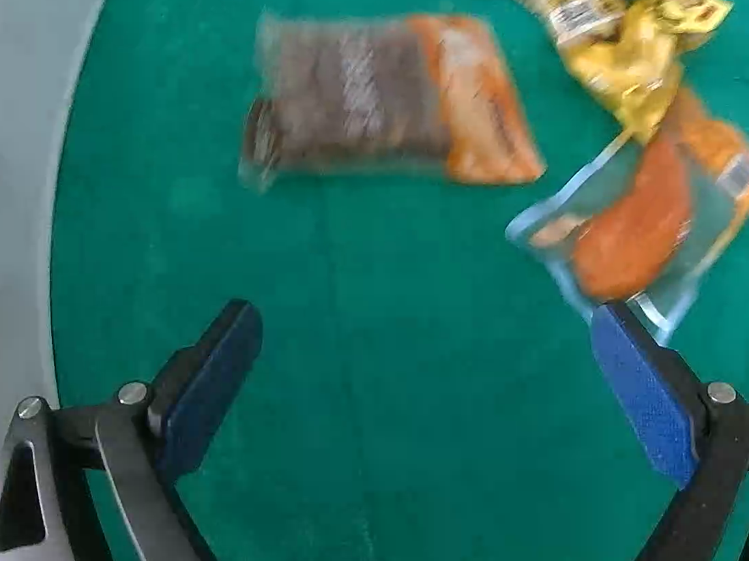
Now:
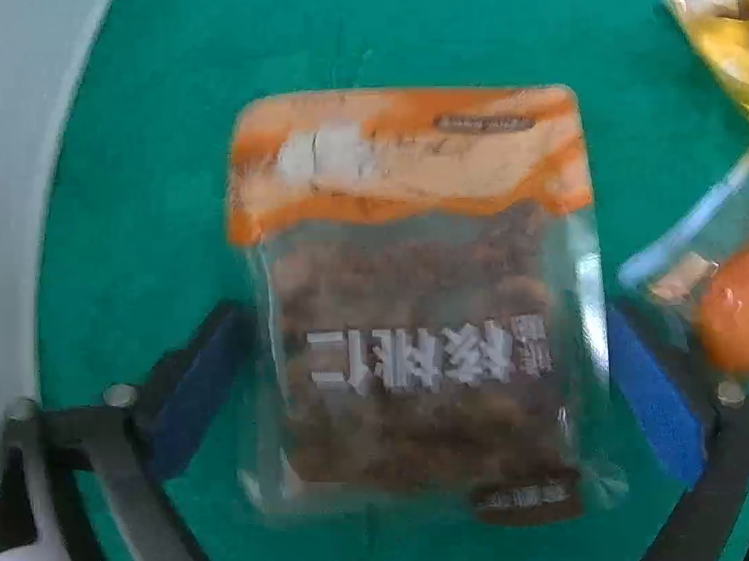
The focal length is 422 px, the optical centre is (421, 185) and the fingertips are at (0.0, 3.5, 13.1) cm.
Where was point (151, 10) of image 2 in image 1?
[133, 46]
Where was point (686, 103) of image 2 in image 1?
[565, 110]
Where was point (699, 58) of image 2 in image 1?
[572, 77]
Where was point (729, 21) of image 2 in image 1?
[599, 47]
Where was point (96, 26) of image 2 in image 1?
[82, 59]
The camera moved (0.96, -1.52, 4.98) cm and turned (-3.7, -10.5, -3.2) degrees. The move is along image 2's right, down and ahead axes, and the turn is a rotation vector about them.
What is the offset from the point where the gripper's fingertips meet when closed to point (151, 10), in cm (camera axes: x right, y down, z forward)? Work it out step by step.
In image 1: (133, 46)
Lens distortion: too large to triangulate
Estimated depth ≈ 17.5 cm
Right of the camera ≈ -14.2 cm
Down from the camera ≈ -9.3 cm
From the fingertips = (right, down, depth) - fingertips = (-14.2, -9.3, 17.5) - (0.0, 3.5, 13.1) = (-14.2, -12.8, 4.4) cm
If I closed now, would that point be between the fingertips? no
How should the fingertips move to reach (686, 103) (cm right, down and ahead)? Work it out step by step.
In image 1: (565, 110)
Lens distortion: too large to triangulate
Estimated depth ≈ 14.7 cm
Right of the camera ≈ 11.0 cm
Down from the camera ≈ -3.4 cm
From the fingertips = (right, down, depth) - fingertips = (11.0, -3.4, 14.7) - (0.0, 3.5, 13.1) = (11.0, -6.9, 1.6) cm
If I closed now, would that point be between the fingertips? no
